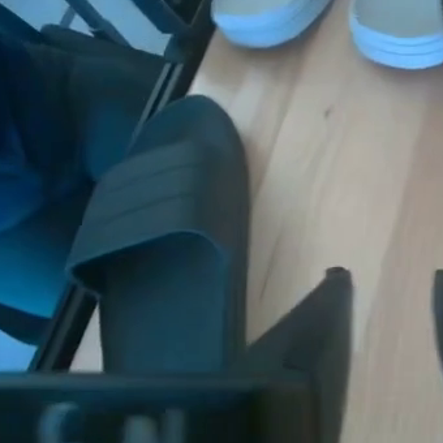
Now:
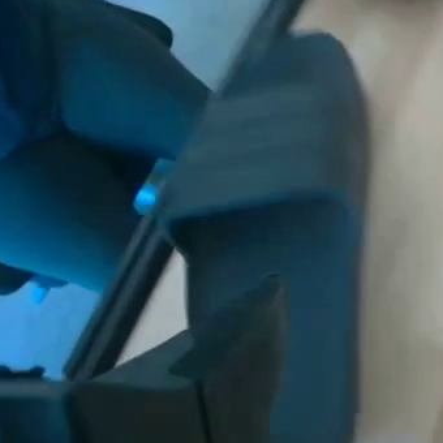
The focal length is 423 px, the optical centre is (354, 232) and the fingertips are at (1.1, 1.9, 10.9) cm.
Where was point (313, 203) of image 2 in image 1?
[194, 240]
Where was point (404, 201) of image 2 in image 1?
[279, 225]
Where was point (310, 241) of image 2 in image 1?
[190, 269]
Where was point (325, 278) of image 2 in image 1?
[202, 298]
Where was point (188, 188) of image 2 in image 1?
[82, 240]
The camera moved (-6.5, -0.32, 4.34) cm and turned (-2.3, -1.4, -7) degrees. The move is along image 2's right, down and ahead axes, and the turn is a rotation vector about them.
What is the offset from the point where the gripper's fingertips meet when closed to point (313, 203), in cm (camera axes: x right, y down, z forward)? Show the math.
Same point in image 1: (194, 240)
Lens distortion: small
With the camera's turn undone = (194, 240) rotated by (2.3, 1.4, 7) degrees = (207, 204)
Shift in x = 207 − 313 = -106 px
Pixels from centre = 207 − 354 = -147 px
Depth = (focal length × move right − pixels from centre × move ahead) ÷ shift = (423 × (-6.5) − (-147) × 4.34) ÷ (-106) = (-2749.5 − (-637.98)) ÷ (-106) = -2111.52 ÷ (-106) = 19.9 cm
Right of the camera = (x − centre x) × depth ÷ focal length = (313 − 354) × 19.9 ÷ 423 = -1.9 cm
Down from the camera = (y − centre y) × depth ÷ focal length = (203 − 232) × 19.9 ÷ 423 = -1.4 cm
Offset = (right, down, depth) − fingertips = (-1.9, -1.4, 19.9) − (1.1, 1.9, 10.9) = (-3.0, -3.3, 9.0) cm
If I closed now, would that point be between the fingertips? no
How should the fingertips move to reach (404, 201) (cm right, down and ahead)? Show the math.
Same point in image 1: (279, 225)
Lens distortion: small
With the camera's turn undone = (279, 225) rotated by (2.3, 1.4, 7) degrees = (292, 200)
Shift in x = 292 − 404 = -112 px
Pixels from centre = 292 − 354 = -62 px
Depth = (focal length × move right − pixels from centre × move ahead) ÷ shift = (423 × (-6.5) − (-62) × 4.34) ÷ (-112) = (-2749.5 − (-269.08)) ÷ (-112) = -2480.42 ÷ (-112) = 22.1 cm
Right of the camera = (x − centre x) × depth ÷ focal length = (404 − 354) × 22.1 ÷ 423 = 2.6 cm
Down from the camera = (y − centre y) × depth ÷ focal length = (201 − 232) × 22.1 ÷ 423 = -1.6 cm
Offset = (right, down, depth) − fingertips = (2.6, -1.6, 22.1) − (1.1, 1.9, 10.9) = (1.5, -3.5, 11.2) cm
If I closed now, would that point be between the fingertips? no
